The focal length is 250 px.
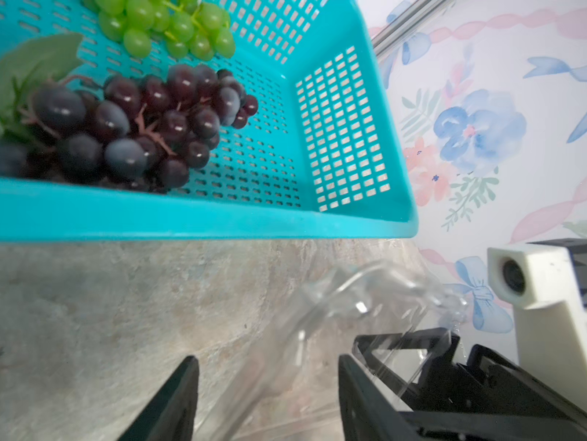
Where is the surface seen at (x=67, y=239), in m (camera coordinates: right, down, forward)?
(-0.055, 0.004, 0.054)

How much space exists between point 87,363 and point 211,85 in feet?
0.568

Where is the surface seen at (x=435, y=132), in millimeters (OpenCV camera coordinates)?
(304, -178, 572)

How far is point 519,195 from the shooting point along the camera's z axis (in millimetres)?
489

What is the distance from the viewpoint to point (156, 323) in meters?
0.153

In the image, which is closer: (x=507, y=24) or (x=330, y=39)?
(x=330, y=39)

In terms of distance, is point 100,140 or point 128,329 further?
point 128,329

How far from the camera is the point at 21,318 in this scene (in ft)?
0.358

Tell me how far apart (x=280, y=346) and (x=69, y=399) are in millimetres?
151

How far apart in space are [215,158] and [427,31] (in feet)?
1.997

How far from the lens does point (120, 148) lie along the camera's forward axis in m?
0.107

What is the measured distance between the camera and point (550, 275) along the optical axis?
12.9cm

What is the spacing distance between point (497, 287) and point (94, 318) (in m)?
0.229

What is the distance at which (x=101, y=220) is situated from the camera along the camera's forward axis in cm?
6.0

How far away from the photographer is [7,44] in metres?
0.129

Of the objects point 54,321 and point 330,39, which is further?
point 330,39

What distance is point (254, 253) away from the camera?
0.227m
